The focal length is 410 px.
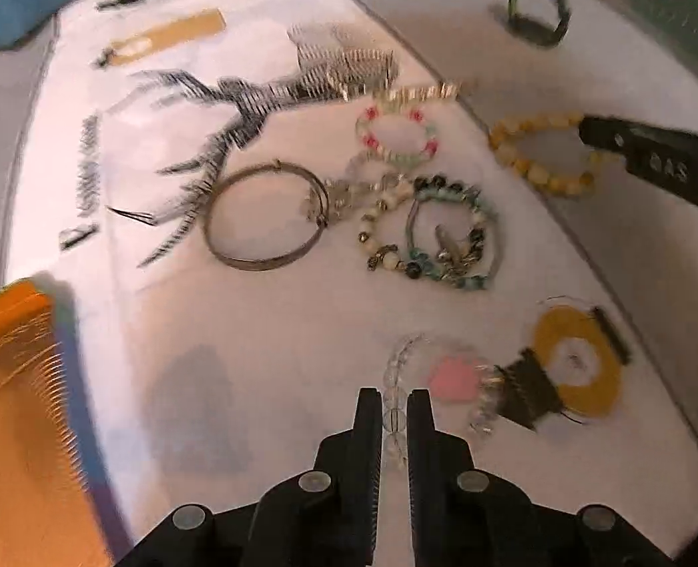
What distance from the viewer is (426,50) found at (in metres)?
0.282

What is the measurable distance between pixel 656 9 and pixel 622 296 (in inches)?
16.58

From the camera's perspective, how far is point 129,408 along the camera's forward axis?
15.6 cm

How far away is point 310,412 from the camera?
0.158 meters

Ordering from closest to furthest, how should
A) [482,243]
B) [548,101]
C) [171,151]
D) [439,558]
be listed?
[439,558] < [482,243] < [171,151] < [548,101]

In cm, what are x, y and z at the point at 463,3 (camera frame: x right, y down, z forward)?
(10.7, -28.8, 33.7)

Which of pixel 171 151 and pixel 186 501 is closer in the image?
pixel 186 501

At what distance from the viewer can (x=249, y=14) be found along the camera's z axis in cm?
31.2

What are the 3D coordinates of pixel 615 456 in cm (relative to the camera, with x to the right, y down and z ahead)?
(11.9, 7.9, 14.6)

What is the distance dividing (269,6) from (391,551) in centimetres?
41.8

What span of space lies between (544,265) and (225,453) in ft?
0.567

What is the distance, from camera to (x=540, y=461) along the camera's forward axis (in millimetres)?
147

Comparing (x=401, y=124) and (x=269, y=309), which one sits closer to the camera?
(x=269, y=309)

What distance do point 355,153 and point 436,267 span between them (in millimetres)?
83

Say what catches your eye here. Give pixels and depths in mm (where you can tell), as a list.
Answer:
- pink-and-green bead bracelet [398, 136]
- pink tag [454, 379]: 165 mm
- plain metal bangle [265, 216]

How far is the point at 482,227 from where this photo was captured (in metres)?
0.200

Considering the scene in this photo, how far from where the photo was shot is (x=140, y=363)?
0.166 metres

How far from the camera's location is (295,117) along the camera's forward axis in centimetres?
23.8
